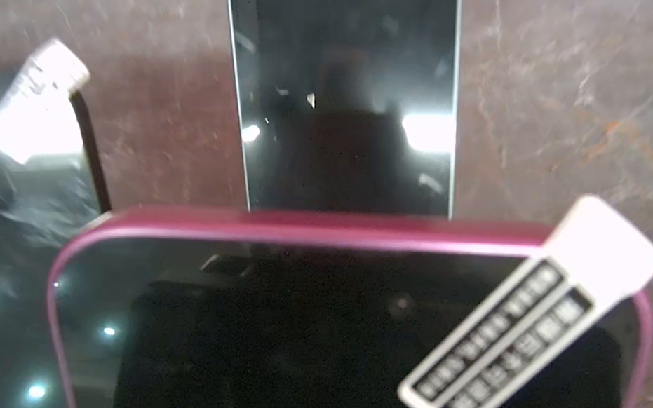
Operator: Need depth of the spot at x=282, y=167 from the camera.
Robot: 16.3 cm
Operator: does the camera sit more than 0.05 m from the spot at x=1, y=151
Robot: Yes
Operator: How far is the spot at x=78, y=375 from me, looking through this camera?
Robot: 5.8 cm
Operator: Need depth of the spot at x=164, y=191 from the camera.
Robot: 25.5 cm
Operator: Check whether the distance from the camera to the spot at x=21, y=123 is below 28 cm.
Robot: Yes
